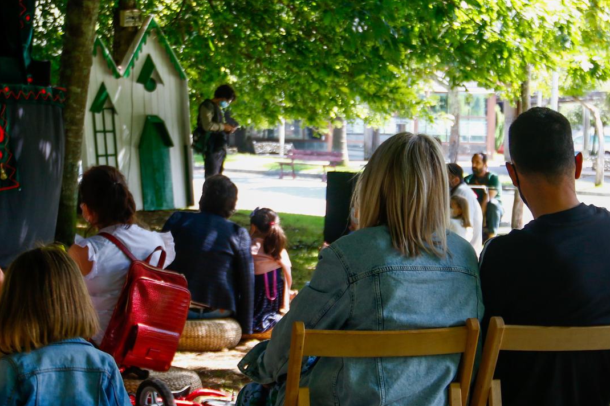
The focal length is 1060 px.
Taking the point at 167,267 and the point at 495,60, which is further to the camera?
the point at 495,60

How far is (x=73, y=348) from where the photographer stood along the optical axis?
2827 mm

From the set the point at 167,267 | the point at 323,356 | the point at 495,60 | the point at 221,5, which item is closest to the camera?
the point at 323,356

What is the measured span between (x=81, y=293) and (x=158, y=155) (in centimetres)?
1206

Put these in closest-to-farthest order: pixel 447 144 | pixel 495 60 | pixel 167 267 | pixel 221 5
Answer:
1. pixel 167 267
2. pixel 495 60
3. pixel 221 5
4. pixel 447 144

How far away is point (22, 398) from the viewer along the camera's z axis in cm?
275

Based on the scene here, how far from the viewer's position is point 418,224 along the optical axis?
307 cm

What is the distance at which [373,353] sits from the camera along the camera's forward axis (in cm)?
286

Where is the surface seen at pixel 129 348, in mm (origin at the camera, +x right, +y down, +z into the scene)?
(-832, 690, 5015)

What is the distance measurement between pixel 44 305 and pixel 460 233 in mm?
5934

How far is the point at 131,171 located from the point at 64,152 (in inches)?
147

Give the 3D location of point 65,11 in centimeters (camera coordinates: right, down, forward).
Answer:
(-263, -211, 1168)

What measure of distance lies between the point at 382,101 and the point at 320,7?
160 inches

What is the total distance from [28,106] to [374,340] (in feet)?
25.8

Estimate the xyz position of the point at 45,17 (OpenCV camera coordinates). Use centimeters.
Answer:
(-346, -247, 1413)

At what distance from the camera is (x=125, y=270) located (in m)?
5.27

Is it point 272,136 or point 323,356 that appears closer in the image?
point 323,356

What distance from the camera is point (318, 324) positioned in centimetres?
303

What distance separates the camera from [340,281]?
3.03 metres

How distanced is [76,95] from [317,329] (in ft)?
27.6

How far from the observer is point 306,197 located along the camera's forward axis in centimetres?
2311

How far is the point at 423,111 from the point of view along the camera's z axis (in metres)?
18.0
